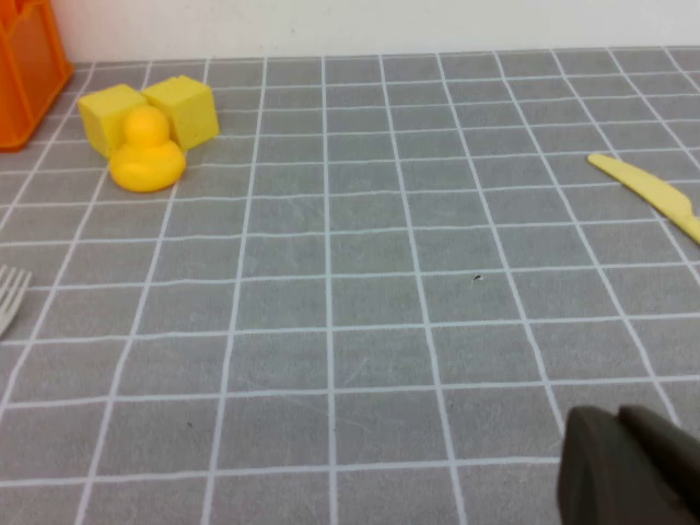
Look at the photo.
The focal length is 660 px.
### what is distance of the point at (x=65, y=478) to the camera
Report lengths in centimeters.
roughly 28.6 centimeters

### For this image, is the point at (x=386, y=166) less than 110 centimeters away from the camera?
yes

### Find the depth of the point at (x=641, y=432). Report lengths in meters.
roughly 0.102 meters

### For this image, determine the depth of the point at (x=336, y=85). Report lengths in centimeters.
roughly 56.9 centimeters

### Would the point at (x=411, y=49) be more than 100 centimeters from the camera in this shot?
no

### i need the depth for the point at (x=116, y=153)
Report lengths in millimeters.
roughly 458 millimeters

